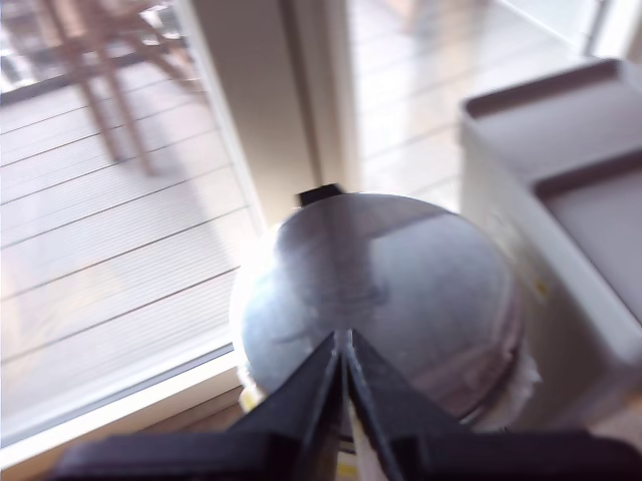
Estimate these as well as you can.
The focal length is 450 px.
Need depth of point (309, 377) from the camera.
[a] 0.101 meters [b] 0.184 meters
a
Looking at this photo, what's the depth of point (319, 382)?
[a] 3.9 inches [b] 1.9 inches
a
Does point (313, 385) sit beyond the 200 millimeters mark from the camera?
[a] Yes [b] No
b
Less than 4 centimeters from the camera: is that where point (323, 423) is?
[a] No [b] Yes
a
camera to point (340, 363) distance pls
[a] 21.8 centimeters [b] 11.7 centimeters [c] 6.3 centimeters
b
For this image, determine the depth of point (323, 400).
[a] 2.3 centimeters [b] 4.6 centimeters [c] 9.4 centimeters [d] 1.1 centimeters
c
